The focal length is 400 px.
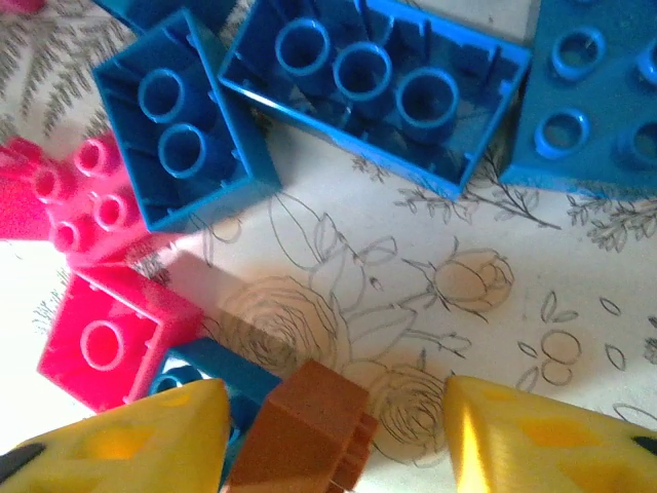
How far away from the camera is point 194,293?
123 mm

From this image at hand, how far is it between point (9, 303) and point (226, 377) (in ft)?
0.316

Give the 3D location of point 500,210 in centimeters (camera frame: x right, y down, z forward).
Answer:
(4.3, -0.9, 10.2)

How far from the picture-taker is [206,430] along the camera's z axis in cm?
7.8

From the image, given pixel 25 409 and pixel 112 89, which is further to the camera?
pixel 25 409

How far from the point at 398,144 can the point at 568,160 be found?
37mm

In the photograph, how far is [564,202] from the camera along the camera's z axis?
9.8 cm

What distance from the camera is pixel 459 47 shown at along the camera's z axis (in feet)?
0.289

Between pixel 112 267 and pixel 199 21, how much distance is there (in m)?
0.074

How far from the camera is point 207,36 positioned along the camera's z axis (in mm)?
103

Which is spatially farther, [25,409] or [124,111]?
[25,409]

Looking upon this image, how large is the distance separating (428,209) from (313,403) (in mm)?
56

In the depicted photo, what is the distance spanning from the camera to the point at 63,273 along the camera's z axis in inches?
5.32

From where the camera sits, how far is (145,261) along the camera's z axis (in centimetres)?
12.7

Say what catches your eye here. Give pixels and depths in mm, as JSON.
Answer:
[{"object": "brown-orange plastic brick", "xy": [303, 432], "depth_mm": 81}]

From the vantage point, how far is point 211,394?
0.268ft

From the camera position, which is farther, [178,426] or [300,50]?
[300,50]

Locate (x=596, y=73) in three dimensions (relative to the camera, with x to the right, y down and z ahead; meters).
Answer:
(0.053, -0.034, 0.079)
